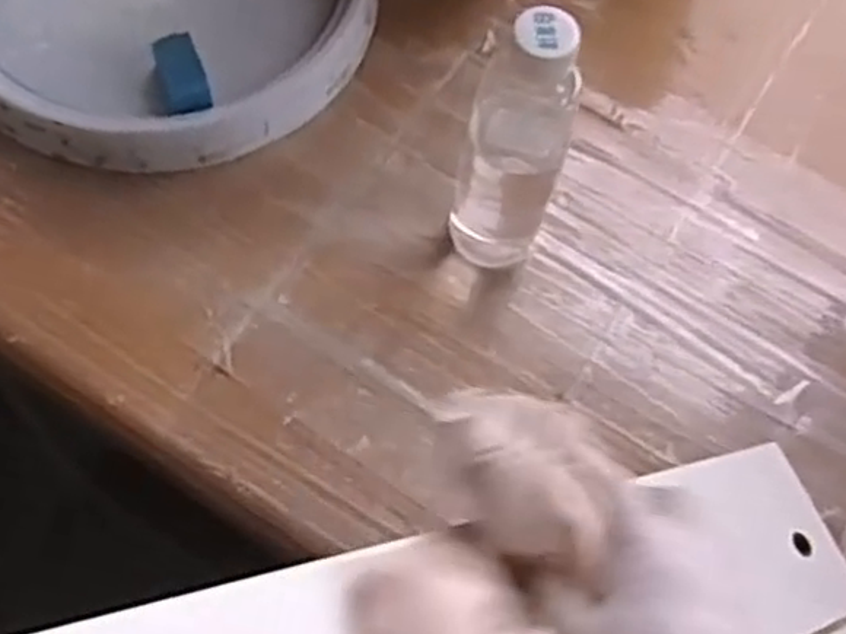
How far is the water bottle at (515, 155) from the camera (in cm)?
55.1
